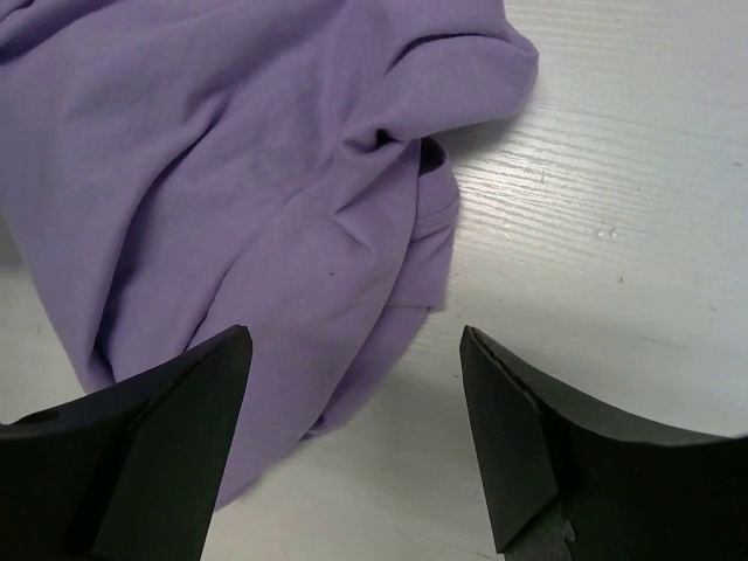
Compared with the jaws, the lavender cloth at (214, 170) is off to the left.
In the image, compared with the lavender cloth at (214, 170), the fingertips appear lower.
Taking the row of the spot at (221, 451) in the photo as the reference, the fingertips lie above it.
